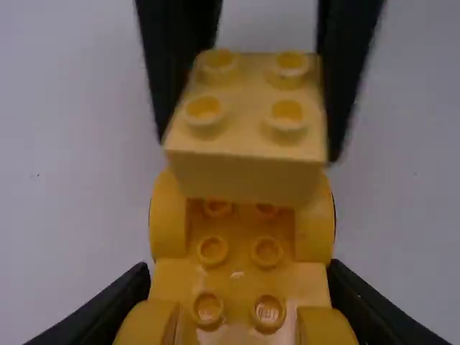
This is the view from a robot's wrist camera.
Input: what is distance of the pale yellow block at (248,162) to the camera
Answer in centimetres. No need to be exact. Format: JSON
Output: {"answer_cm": 6}
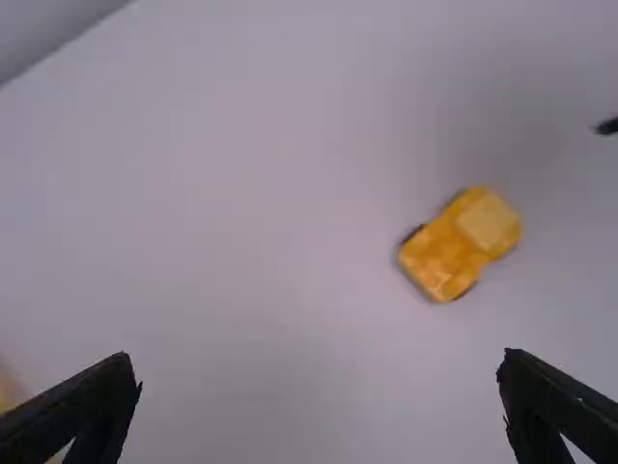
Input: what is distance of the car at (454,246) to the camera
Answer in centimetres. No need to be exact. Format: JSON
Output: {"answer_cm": 29}
